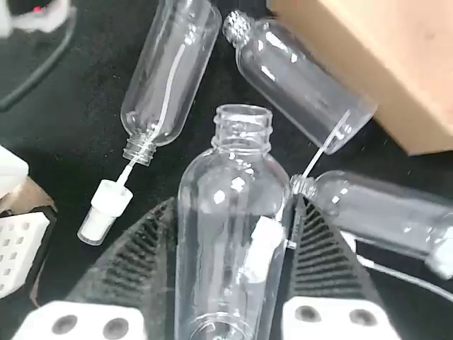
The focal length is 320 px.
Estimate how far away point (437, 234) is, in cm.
20.4
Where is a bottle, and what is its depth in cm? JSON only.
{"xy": [272, 61], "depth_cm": 20.8}
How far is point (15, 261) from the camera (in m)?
0.218
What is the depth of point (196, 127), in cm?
23.7
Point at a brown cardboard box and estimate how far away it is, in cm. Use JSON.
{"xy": [392, 71], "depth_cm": 18.2}
